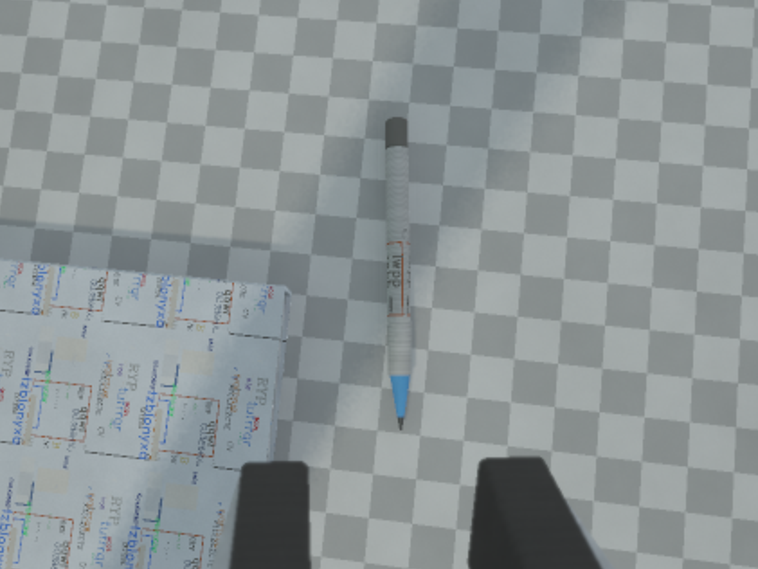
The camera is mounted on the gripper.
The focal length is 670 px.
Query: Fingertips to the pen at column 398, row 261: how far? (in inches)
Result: I'd put it at 9.0 inches.
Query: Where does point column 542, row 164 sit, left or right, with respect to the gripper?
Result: Hmm, right.
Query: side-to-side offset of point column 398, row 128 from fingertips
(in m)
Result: My estimate is 0.035 metres to the right.
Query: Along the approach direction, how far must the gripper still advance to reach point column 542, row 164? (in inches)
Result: Something like 9.7 inches.
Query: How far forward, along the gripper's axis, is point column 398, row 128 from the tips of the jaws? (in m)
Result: 0.249 metres from the fingertips.
